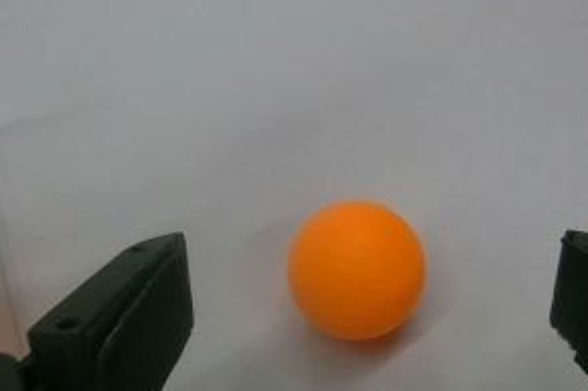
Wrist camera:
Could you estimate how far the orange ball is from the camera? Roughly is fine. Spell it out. Five inches
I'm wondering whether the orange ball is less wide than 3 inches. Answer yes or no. Yes
